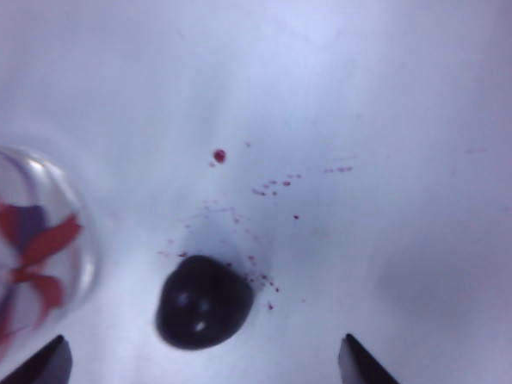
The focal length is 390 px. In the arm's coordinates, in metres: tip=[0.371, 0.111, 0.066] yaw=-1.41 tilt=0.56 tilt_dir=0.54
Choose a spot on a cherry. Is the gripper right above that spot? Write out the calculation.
Cherry: at (203, 302)
Spot straight below the gripper: (222, 315)
Offset right in the image ≈ -0.004 m
Offset up in the image ≈ 0.004 m
Image right, in the arm's axes = (cos(yaw), sin(yaw)) = (cos(-1.41), sin(-1.41)) = (0.160, -0.987)
Image up, in the arm's axes = (-sin(yaw), cos(yaw)) = (0.987, 0.160)
Move = offset right · image right + offset up · image up = -0.004 · (0.160, -0.987) + 0.004 · (0.987, 0.160) = (0.003, 0.005) m
Goal = tip + move = (0.371, 0.111) + (0.003, 0.005) = (0.374, 0.116) m
Distance to move = √(0.003² + 0.005²) = 0.006 m
Lined up (within 0.02 m)? 0.006 < 0.02, so yes
